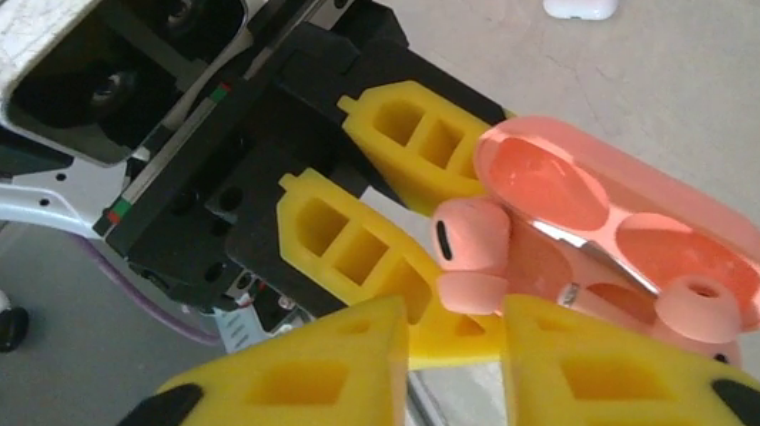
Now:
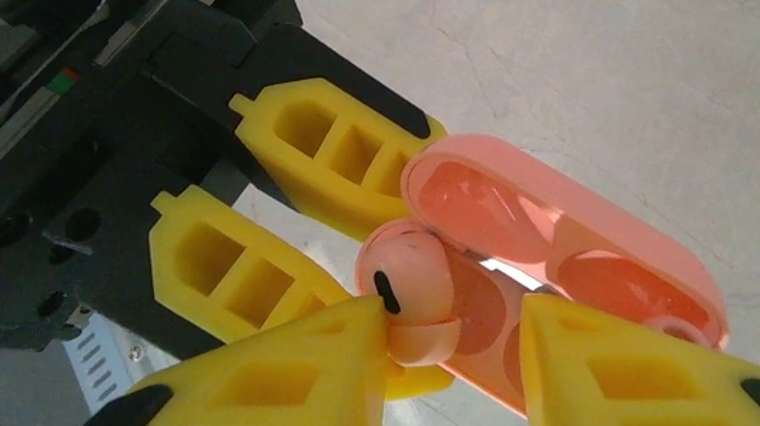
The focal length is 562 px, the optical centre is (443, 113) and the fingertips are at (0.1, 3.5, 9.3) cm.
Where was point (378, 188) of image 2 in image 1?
[460, 172]
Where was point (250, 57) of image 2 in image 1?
[354, 66]
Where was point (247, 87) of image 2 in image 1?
[352, 90]
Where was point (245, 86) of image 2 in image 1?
[350, 89]
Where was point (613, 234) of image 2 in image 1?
[669, 203]
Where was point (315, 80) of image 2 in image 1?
[407, 82]
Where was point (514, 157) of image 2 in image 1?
[573, 134]
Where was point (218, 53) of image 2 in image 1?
[329, 64]
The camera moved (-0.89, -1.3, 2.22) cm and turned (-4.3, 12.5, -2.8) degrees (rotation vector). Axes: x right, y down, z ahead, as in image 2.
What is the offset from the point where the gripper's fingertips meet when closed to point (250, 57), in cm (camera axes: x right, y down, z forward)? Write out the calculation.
Match in image 1: (354, 66)
Lens distortion: small
Without the rotation = (354, 66) rotated by (4.3, -12.5, 2.8) degrees = (224, 11)
Shift in y = 11 − 57 = -46 px
Pixels from centre = 11 − 113 = -102 px
Depth = (focal length × move down − pixels from centre × move ahead) / shift = (562 × (-1.3) − (-102) × 2.22) / (-46) = (-730.6 − (-226.44)) / (-46) = -504.16 / (-46) = 11.0 cm
Right of the camera = (x − centre x) × depth / focal length = (250 − 443) × 11.0 / 562 = -3.8 cm
Down from the camera = (y − centre y) × depth / focal length = (57 − 113) × 11.0 / 562 = -1.1 cm
Offset = (right, down, depth) − fingertips = (-3.8, -1.1, 11.0) − (0.1, 3.5, 9.3) = (-3.9, -4.6, 1.7) cm
Between the fingers? no
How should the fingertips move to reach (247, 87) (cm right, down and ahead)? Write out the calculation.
Match in image 1: (352, 90)
Lens distortion: small
Without the rotation = (352, 90) rotated by (4.3, -12.5, 2.8) degrees = (221, 37)
Shift in y = 37 − 87 = -50 px
Pixels from centre = 37 − 113 = -76 px
Depth = (focal length × move down − pixels from centre × move ahead) / shift = (562 × (-1.3) − (-76) × 2.22) / (-50) = (-730.6 − (-168.72)) / (-50) = -561.88 / (-50) = 11.2 cm
Right of the camera = (x − centre x) × depth / focal length = (247 − 443) × 11.2 / 562 = -3.9 cm
Down from the camera = (y − centre y) × depth / focal length = (87 − 113) × 11.2 / 562 = -0.5 cm
Offset = (right, down, depth) − fingertips = (-3.9, -0.5, 11.2) − (0.1, 3.5, 9.3) = (-4.0, -4.0, 1.9) cm
Between the fingers? no
